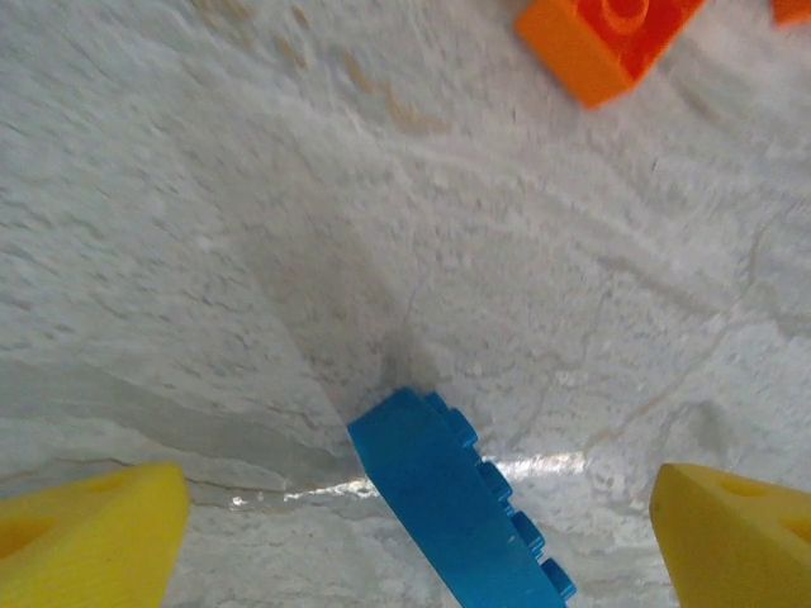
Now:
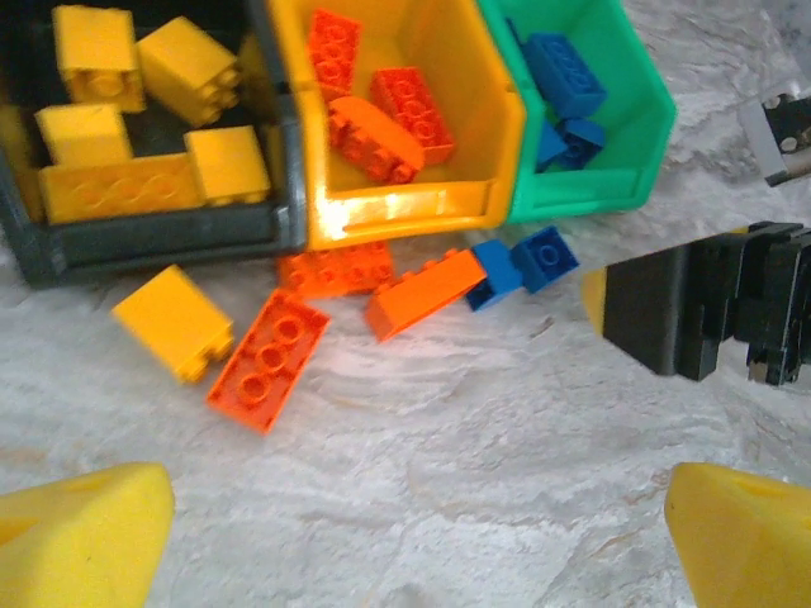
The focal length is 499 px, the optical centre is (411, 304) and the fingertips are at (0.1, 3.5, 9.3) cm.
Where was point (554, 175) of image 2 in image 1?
out of view
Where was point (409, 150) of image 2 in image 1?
out of view
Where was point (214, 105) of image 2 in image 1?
out of view
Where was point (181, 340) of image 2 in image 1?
out of view
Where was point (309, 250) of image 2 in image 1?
out of view
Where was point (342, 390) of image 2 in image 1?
[702, 84]
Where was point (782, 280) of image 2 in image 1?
out of view
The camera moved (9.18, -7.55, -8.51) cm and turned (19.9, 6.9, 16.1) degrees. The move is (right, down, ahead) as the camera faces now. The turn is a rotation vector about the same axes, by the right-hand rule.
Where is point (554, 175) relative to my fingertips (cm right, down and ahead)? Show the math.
Match in image 1: out of view, so can't triangulate
Depth by eye: about 30.2 cm
Right of the camera = (x - centre x) * depth / focal length = (554 - 411) * 30.2 / 499 = 8.7 cm
Down from the camera = (y - centre y) * depth / focal length = (175 - 304) * 30.2 / 499 = -7.8 cm
From the fingertips = (right, down, depth) - fingertips = (8.7, -7.8, 30.2) - (0.1, 3.5, 9.3) = (8.6, -11.3, 20.9) cm
Would closing now pinch that exact spot? no
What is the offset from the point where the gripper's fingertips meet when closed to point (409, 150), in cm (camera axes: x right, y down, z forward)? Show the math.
Match in image 1: out of view, so can't triangulate
Depth by eye: about 28.8 cm
Right of the camera = (x - centre x) * depth / focal length = (409 - 411) * 28.8 / 499 = -0.1 cm
Down from the camera = (y - centre y) * depth / focal length = (150 - 304) * 28.8 / 499 = -8.9 cm
From the fingertips = (right, down, depth) - fingertips = (-0.1, -8.9, 28.8) - (0.1, 3.5, 9.3) = (-0.2, -12.4, 19.5) cm
Would closing now pinch that exact spot? no
